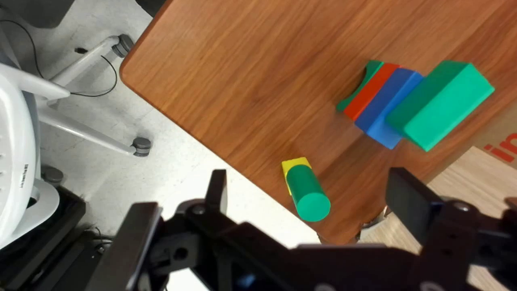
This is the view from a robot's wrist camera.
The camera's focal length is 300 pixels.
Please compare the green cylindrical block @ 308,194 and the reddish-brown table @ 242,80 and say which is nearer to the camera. green cylindrical block
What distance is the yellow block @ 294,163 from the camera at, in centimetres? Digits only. 32.5
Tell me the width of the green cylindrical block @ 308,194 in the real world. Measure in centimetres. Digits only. 2.7
